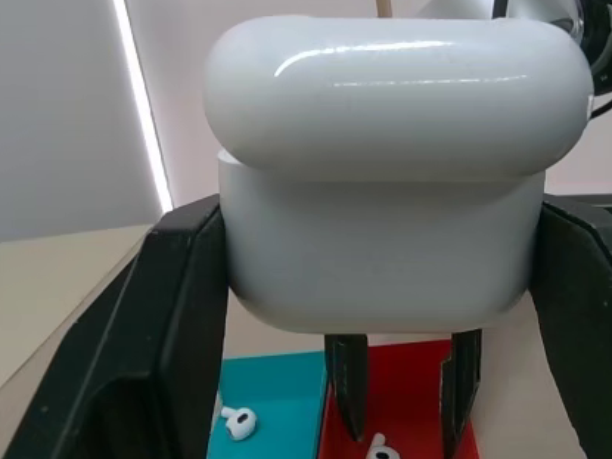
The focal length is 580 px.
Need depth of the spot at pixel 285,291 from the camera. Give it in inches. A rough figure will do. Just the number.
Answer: 4
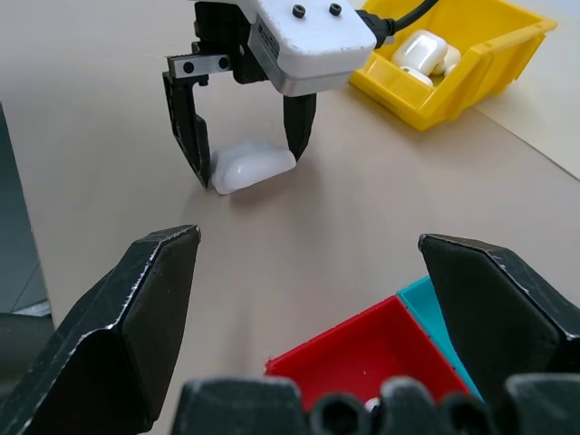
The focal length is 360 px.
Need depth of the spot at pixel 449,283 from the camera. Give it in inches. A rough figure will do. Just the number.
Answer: 3
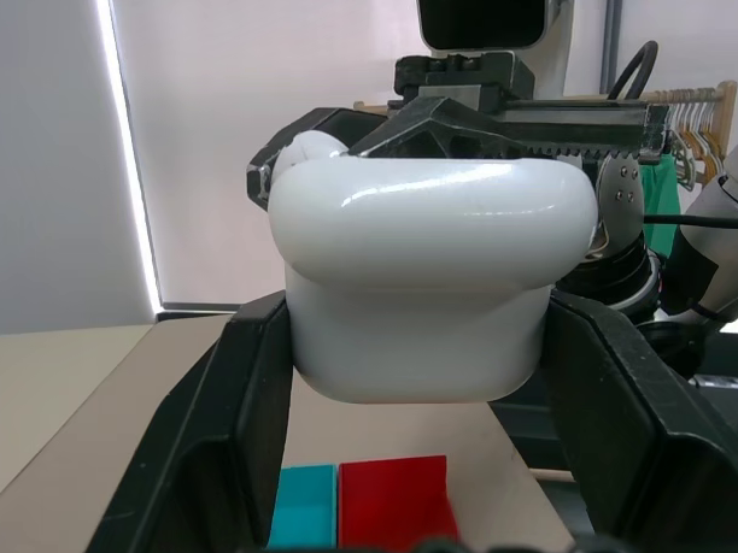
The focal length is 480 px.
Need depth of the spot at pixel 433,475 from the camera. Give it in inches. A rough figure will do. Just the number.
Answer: 12
